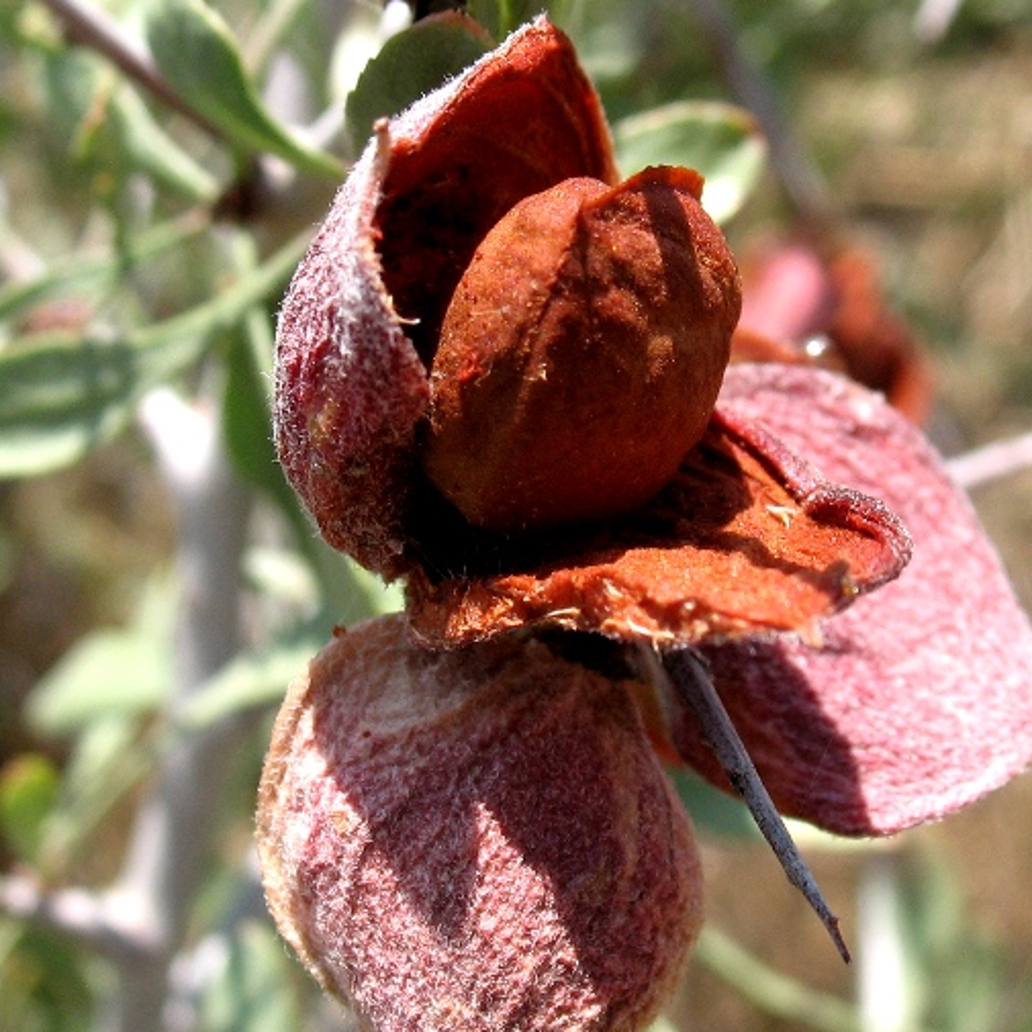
In camera coordinates, the green leaf at <76, 387> has a depth of 87 millimetres.
The distance from the green leaf at <76, 387> to the fuzzy almond husk at <415, 276> is 27 millimetres.
The camera sees the unripe almond at <479, 863> at a depth of 63 millimetres.
The estimated depth of point <11, 440> from the camera is 88 millimetres.
The camera sees point <934, 630> at a depth of 72 millimetres.
The distance between the lens and the fuzzy almond husk at <415, 276> is 64 millimetres.
The range from the camera to the brown dried husk flap at <685, 558> is 61 millimetres.
